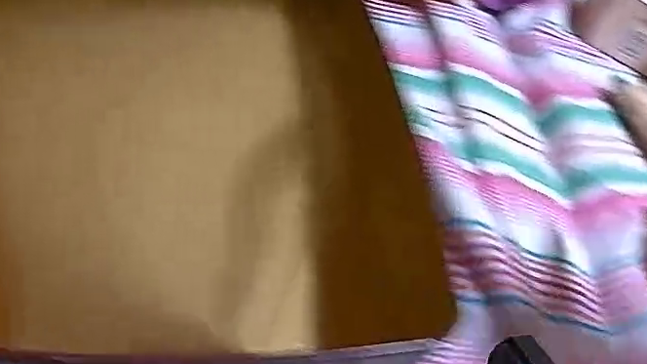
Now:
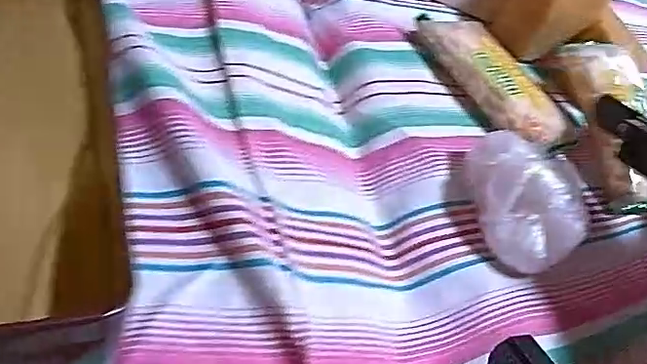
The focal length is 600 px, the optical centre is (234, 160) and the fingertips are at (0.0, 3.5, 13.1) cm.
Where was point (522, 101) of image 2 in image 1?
out of view
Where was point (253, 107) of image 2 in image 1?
[490, 153]
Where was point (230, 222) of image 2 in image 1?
[486, 259]
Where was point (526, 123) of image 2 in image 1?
out of view
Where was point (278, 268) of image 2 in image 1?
[526, 306]
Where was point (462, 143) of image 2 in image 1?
out of view
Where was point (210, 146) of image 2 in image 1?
[463, 187]
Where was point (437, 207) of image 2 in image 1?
[637, 261]
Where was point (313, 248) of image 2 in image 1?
[547, 289]
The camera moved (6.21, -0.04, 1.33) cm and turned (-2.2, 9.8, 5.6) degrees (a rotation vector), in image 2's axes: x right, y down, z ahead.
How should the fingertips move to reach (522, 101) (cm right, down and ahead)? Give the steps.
Match in image 1: out of view, so can't triangulate
Depth by eye: about 28.6 cm
Right of the camera: about 15.1 cm
Down from the camera: about -3.1 cm
From the fingertips = (right, down, depth) - fingertips = (15.1, -3.1, 28.6) - (0.0, 3.5, 13.1) = (15.1, -6.6, 15.5) cm
Is that point where the fingertips would close? no
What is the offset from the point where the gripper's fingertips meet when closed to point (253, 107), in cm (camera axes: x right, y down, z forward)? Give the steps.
Match in image 1: (490, 153)
Lens distortion: too large to triangulate
Depth by eye: about 25.5 cm
Right of the camera = (x - centre x) * depth / focal length = (253 - 234) * 25.5 / 600 = 0.8 cm
Down from the camera = (y - centre y) * depth / focal length = (107 - 160) * 25.5 / 600 = -2.3 cm
From the fingertips = (right, down, depth) - fingertips = (0.8, -2.3, 25.5) - (0.0, 3.5, 13.1) = (0.8, -5.8, 12.4) cm
Is that point where the fingertips would close? no
